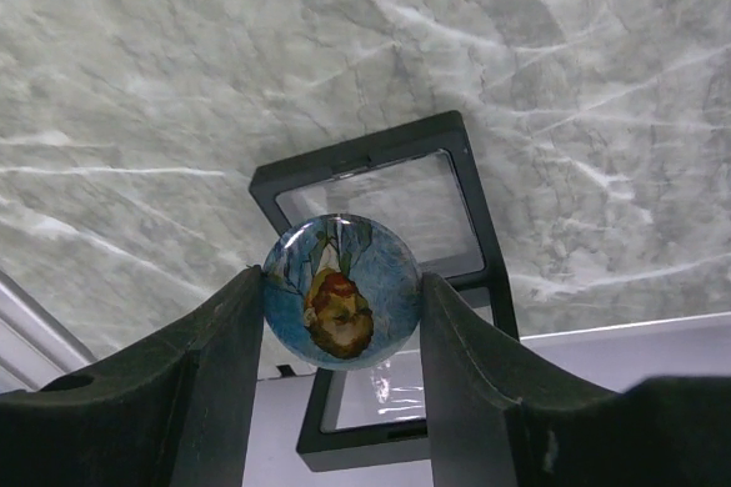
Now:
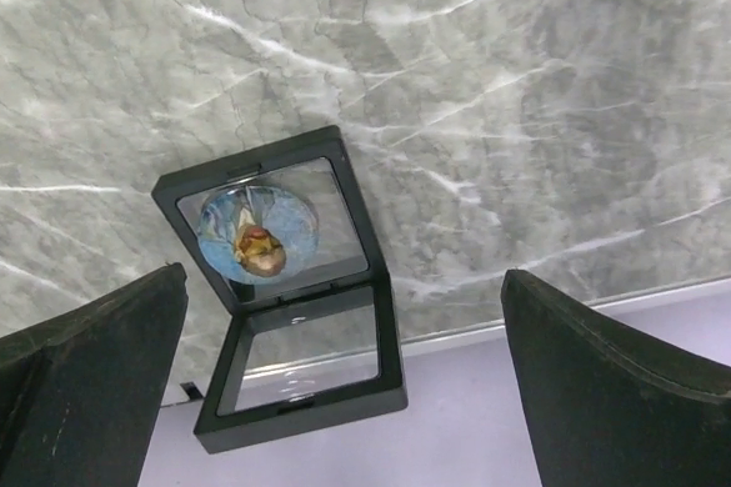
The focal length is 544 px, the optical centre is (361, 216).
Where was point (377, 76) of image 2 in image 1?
[533, 51]
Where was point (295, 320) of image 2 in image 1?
hidden
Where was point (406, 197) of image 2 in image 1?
[546, 190]
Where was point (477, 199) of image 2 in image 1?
[630, 194]
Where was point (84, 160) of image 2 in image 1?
[188, 142]
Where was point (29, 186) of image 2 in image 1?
[131, 168]
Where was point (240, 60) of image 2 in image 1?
[370, 32]
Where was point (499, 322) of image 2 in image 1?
[626, 326]
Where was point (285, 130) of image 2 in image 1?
[414, 112]
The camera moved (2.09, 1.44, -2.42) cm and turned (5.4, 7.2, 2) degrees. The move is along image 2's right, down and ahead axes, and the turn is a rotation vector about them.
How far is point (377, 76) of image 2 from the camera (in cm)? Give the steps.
Same point in image 1: (533, 51)
Lens distortion: small
With the camera's turn undone = (533, 51) rotated by (-5.4, -7.2, -2) degrees = (453, 105)
Shift in x = 453 - 377 = 76 px
Pixels from centre = 453 - 361 = 92 px
Depth = (focal length * move right - pixels from centre * move ahead) / shift = (544 * 2.09 - 92 * (-2.42)) / 76 = (1136.96 - (-222.64)) / 76 = 1359.6 / 76 = 17.9 cm
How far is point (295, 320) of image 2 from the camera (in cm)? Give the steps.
Same point in image 1: hidden, so can't triangulate
Depth by eye: about 23.0 cm
